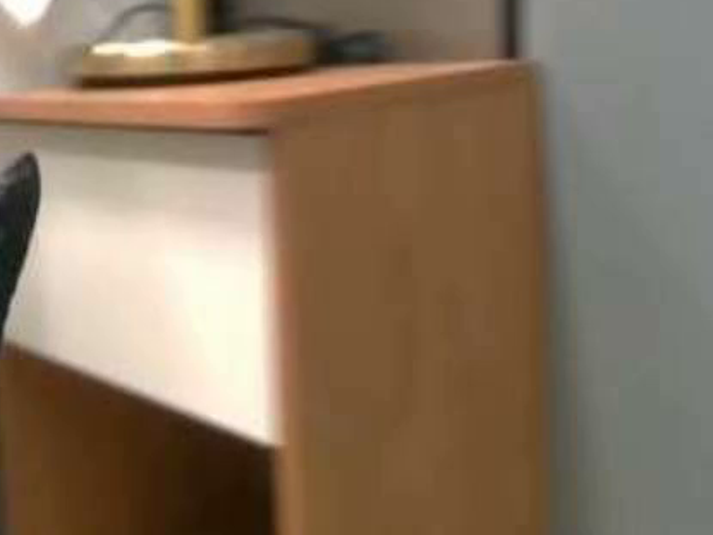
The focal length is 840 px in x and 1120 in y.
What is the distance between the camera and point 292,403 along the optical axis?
44.3cm

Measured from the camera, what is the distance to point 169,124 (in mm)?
463

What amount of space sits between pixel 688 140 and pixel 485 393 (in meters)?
0.190

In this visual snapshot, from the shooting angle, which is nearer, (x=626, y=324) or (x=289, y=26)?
(x=626, y=324)

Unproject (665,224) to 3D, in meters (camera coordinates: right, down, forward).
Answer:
(0.192, -0.021, 0.525)

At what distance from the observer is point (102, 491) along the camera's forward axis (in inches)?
28.91

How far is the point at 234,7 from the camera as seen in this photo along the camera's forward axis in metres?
0.788

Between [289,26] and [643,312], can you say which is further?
[289,26]

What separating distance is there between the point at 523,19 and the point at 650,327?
173 mm

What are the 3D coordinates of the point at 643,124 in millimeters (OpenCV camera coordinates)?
(178, -67, 521)

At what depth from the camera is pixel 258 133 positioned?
1.366 feet

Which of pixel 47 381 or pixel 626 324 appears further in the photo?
pixel 47 381

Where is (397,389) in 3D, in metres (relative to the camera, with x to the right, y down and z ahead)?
(0.024, 0.055, 0.520)

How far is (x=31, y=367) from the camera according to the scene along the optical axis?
68.1 centimetres

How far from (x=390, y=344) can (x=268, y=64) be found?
0.216 metres

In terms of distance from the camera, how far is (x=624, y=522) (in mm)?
579

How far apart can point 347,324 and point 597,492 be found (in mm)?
224

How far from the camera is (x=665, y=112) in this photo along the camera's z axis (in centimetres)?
51.2

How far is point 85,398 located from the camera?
0.717 m

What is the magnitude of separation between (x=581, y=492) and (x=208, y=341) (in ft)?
0.925

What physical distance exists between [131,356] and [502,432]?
0.266 metres
